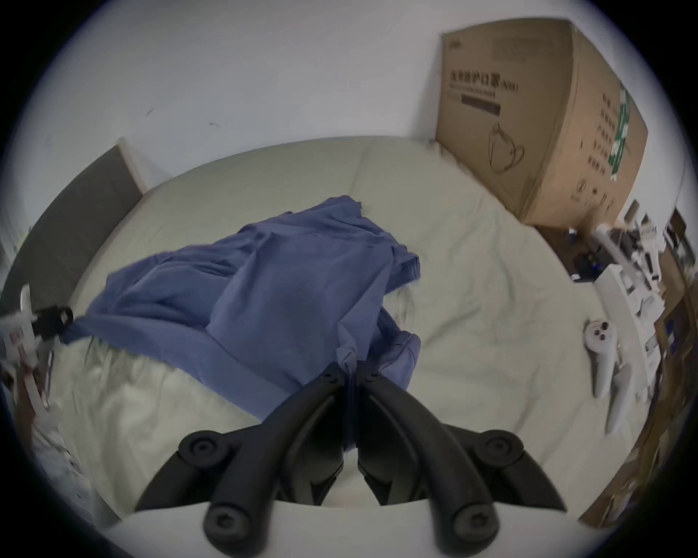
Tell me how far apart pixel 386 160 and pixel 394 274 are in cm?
40.9

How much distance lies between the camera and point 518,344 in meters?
0.18

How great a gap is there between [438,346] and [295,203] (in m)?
0.33

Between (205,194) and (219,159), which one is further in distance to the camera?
(219,159)

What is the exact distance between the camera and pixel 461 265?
0.26 m

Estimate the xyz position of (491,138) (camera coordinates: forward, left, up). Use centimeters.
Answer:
(36.2, -36.4, 36.0)

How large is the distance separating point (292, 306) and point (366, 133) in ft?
2.56

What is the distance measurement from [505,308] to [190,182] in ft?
2.98

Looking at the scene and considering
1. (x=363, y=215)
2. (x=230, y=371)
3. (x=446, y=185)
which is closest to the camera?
(x=230, y=371)

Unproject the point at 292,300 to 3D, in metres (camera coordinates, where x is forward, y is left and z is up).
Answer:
(0.215, 0.061, -0.023)

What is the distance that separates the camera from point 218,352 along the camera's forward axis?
0.598 feet

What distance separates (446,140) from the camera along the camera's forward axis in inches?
23.59

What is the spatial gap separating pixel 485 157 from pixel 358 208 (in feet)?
1.38

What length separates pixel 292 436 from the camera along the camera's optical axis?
0.05 m

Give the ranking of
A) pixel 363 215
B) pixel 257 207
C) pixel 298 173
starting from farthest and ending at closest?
pixel 298 173 > pixel 257 207 > pixel 363 215

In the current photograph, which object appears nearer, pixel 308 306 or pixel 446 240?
pixel 308 306

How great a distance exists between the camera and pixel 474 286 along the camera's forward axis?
23.3 cm

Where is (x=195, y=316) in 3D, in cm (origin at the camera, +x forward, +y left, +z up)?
(21.7, 19.9, -4.8)

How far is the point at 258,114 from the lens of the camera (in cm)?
58.8

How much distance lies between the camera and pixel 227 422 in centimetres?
14.7

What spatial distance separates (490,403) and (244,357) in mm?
251

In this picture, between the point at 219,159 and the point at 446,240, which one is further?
the point at 219,159

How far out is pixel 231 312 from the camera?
0.680 feet
